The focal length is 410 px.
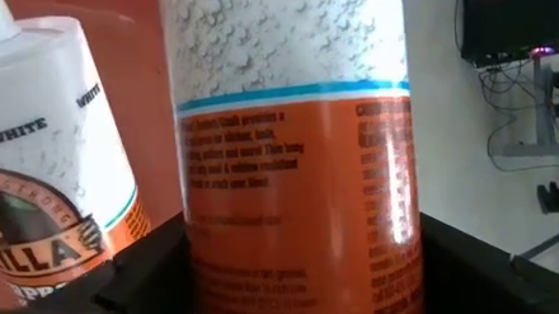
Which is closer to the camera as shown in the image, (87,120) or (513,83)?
(87,120)

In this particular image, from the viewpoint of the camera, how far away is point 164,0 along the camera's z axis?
79 mm

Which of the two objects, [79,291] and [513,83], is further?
[513,83]

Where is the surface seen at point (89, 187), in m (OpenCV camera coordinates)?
(-0.054, 0.009, 0.116)

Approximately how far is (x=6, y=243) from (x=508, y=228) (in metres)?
2.897

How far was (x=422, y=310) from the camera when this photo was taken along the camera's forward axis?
80mm

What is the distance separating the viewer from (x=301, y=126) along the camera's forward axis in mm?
68

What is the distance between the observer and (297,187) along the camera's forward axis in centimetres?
6.8

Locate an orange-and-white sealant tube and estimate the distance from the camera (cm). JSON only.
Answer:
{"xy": [289, 112], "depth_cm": 6.8}

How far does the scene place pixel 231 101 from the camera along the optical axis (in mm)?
70

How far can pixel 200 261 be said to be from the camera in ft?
0.258

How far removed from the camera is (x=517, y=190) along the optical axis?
2.682 meters

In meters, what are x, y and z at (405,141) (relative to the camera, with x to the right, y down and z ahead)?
(0.023, -0.003, 0.078)

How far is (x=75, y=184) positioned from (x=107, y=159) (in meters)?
0.013

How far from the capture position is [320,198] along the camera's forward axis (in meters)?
0.068

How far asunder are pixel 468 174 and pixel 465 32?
0.770 meters

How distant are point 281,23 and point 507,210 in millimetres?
2882

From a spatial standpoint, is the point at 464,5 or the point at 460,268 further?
the point at 464,5
